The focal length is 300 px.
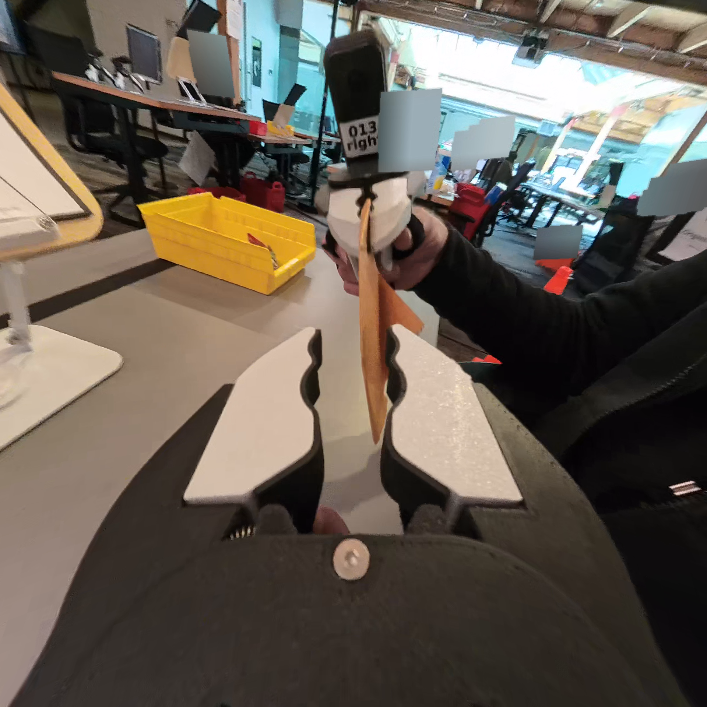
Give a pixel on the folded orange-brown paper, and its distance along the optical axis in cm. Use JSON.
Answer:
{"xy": [369, 344], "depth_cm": 17.6}

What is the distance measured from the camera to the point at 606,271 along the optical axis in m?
2.163

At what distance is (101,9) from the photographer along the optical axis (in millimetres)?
4928

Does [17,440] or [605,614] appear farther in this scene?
[17,440]

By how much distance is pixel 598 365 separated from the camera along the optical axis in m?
0.370

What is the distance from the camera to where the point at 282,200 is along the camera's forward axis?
3.414 m

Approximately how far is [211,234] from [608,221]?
2.760m

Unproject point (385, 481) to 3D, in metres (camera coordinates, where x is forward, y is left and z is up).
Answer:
(0.076, -0.008, -0.033)

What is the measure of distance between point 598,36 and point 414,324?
768.9cm

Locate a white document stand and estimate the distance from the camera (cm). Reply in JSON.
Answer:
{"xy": [57, 367], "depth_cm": 36.8}

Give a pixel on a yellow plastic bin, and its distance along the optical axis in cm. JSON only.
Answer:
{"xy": [225, 241], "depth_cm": 55.4}

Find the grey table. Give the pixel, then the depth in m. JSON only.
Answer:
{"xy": [183, 344], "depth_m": 0.451}

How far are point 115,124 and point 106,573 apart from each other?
3.422 metres

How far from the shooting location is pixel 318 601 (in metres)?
0.044

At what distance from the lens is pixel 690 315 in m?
0.280

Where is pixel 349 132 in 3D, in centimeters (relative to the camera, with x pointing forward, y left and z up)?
(25.4, 0.4, 18.9)

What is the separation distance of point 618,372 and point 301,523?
0.355 m

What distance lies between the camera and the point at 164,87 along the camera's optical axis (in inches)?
192.23

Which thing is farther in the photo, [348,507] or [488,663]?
[348,507]

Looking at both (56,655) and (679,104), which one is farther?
(679,104)

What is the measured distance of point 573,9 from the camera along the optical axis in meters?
4.592
